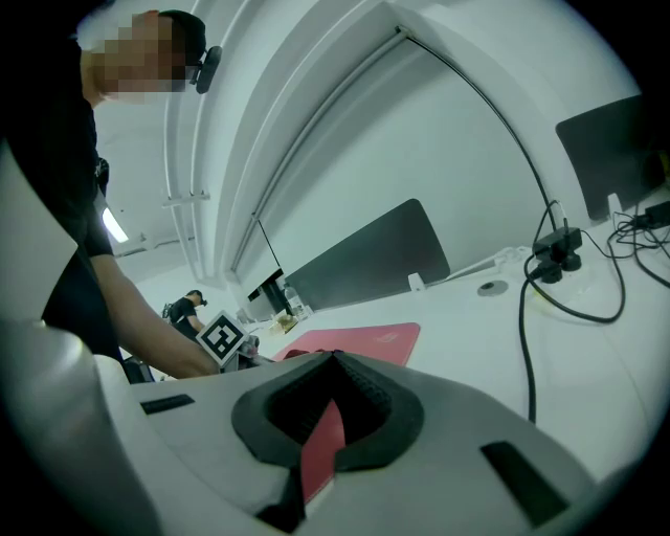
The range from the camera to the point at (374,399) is 64mm.
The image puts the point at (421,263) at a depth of 419mm.
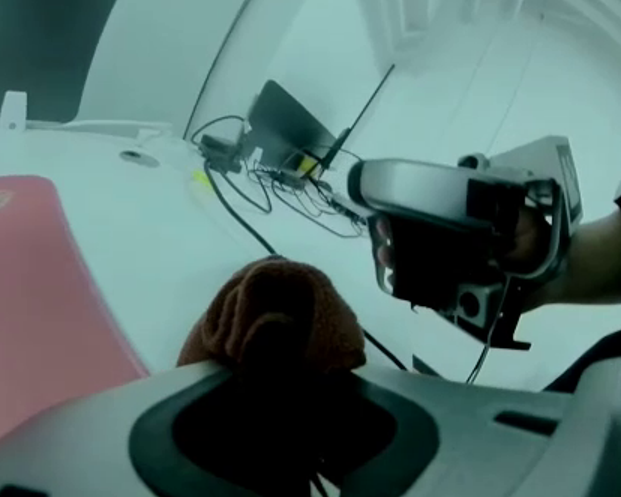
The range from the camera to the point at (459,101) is 1224mm.
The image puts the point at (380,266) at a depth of 172mm.
